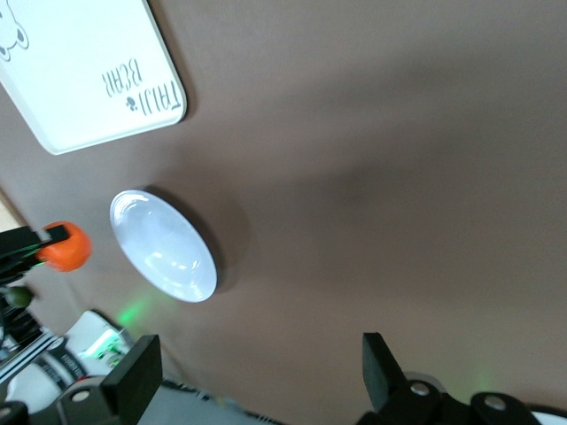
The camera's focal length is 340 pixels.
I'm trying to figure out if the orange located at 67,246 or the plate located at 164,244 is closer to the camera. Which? orange
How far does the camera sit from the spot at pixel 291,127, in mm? 361
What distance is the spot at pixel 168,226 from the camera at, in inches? 21
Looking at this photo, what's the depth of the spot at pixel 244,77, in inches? 14
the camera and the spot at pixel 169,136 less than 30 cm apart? No.
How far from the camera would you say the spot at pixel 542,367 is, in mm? 369
